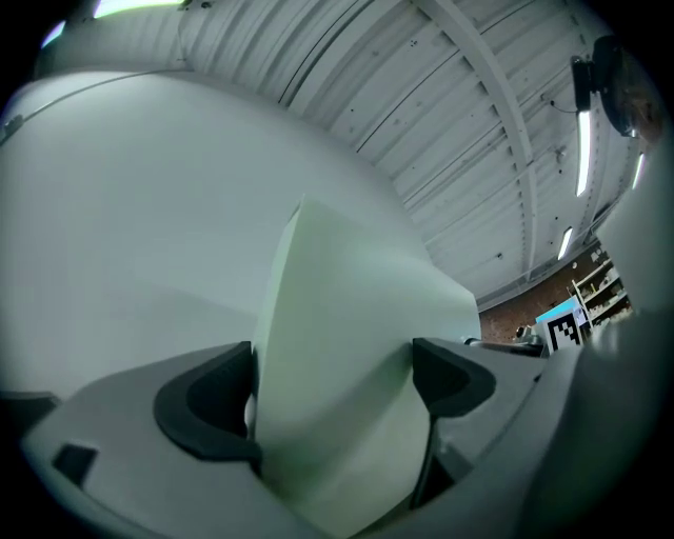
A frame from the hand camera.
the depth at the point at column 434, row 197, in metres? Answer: 1.557
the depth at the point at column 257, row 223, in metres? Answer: 0.273
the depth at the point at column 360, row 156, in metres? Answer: 1.181
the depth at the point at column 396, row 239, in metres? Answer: 0.638
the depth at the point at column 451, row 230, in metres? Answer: 1.946
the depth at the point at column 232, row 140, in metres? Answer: 0.335
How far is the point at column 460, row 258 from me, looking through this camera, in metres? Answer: 2.447
